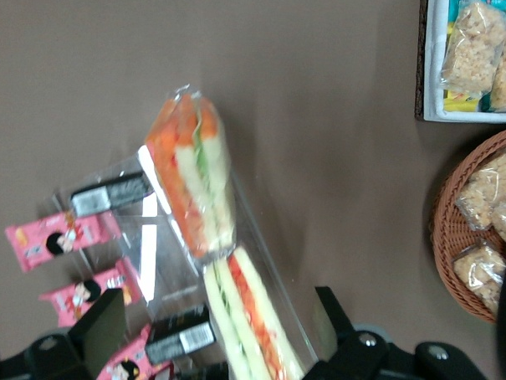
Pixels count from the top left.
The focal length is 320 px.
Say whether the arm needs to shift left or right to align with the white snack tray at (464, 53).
Right!

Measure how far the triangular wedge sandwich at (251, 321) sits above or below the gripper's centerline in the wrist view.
Should be 8.4 centimeters down.

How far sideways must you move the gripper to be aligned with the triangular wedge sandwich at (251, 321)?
Probably 1.7 centimeters to the right.

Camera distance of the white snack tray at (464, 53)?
The camera is 41.1 centimeters from the white snack tray at (464, 53).

